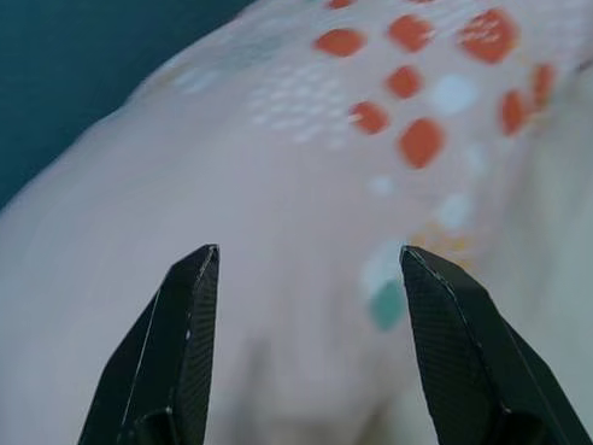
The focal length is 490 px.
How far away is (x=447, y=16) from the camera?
287 mm

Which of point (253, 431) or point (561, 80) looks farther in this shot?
point (561, 80)

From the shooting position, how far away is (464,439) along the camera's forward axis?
82 millimetres

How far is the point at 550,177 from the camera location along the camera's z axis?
0.364m

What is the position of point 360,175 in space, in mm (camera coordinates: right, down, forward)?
(31, -23, 240)

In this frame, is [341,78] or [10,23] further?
[10,23]

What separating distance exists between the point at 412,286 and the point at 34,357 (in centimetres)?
14.8

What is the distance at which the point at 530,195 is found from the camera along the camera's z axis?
35.1 centimetres

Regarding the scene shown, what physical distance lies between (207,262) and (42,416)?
4.57 inches

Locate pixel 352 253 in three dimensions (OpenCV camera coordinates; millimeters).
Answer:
(26, 14, 228)

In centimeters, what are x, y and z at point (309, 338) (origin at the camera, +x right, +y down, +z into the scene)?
(0.5, 4.9, 21.1)

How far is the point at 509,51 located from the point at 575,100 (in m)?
0.135

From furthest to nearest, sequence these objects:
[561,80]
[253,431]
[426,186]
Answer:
[561,80] → [426,186] → [253,431]

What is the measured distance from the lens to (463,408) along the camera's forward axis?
82 millimetres

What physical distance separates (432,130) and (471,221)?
0.060 m

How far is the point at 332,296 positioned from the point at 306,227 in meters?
0.032

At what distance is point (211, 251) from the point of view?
108mm

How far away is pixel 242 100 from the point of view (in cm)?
24.2

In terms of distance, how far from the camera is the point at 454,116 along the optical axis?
10.80 inches

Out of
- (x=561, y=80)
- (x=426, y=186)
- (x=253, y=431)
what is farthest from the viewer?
(x=561, y=80)

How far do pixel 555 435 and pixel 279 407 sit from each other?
144mm

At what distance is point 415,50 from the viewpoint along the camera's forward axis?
27.1 cm

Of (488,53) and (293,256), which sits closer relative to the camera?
(293,256)
